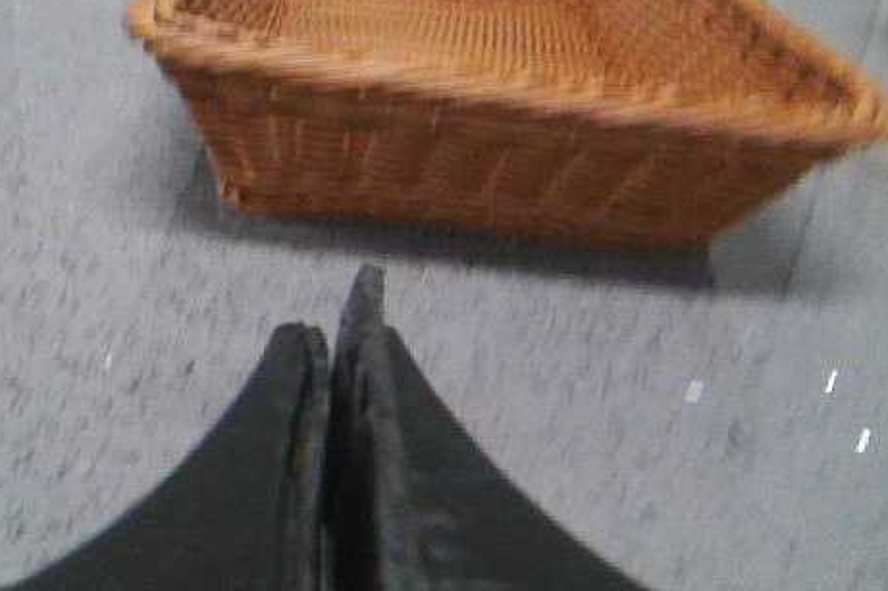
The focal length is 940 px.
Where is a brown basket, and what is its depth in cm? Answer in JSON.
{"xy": [626, 58], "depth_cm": 46.9}
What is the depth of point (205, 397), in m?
0.237
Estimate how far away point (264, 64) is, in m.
0.269
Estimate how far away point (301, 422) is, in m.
0.097
